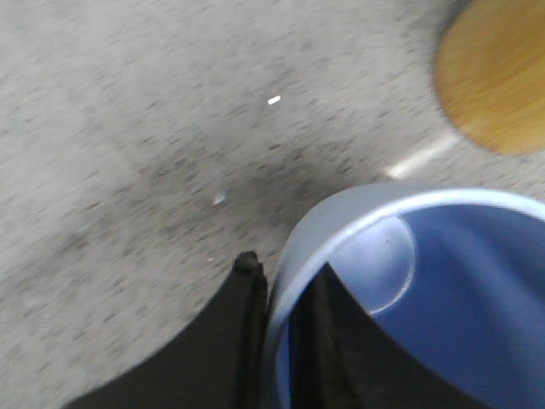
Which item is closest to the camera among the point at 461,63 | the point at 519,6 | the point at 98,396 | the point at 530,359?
the point at 98,396

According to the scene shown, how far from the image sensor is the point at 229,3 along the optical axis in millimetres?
239

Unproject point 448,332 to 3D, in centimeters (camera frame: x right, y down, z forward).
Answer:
(6.0, 4.3, 16.7)

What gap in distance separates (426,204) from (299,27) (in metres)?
0.16

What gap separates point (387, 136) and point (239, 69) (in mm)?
80

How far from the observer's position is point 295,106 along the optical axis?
0.773ft

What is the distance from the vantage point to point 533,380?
133mm

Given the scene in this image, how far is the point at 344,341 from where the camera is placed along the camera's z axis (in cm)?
8.1

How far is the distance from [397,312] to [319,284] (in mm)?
99

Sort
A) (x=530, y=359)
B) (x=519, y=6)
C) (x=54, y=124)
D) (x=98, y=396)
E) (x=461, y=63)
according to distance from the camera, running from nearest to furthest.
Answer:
(x=98, y=396), (x=530, y=359), (x=519, y=6), (x=461, y=63), (x=54, y=124)

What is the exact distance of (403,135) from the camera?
23.7cm

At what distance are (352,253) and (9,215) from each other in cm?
15.2

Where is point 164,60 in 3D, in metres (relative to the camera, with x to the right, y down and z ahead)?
(-0.052, -0.069, 0.234)

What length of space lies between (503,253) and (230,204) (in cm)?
12.5

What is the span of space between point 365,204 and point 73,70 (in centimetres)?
17.3

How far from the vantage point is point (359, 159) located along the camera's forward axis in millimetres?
235

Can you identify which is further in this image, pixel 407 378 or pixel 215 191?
pixel 215 191

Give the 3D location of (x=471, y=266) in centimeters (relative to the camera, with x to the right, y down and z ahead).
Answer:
(6.5, 2.0, 15.9)

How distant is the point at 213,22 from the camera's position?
0.24 m

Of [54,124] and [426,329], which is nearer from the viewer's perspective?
[426,329]

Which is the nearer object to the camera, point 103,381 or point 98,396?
point 98,396

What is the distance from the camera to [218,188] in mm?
229

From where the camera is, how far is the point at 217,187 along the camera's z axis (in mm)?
229
